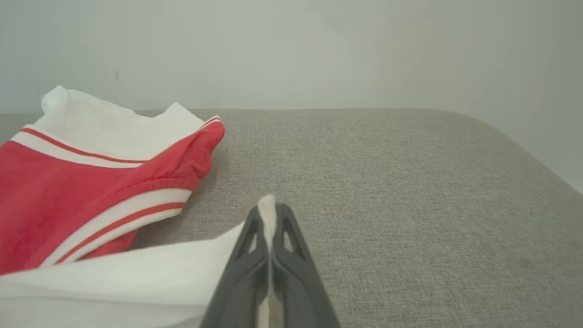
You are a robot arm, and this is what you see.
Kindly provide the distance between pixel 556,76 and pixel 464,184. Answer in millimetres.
Around 446 millimeters, point to point.
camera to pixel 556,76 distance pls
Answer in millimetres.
The depth is 522 millimeters.
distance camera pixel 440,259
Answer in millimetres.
Maybe 170 millimeters.
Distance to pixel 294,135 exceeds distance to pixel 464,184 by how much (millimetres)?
48 millimeters, approximately.
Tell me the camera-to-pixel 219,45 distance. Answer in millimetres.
Close to 448 millimeters.
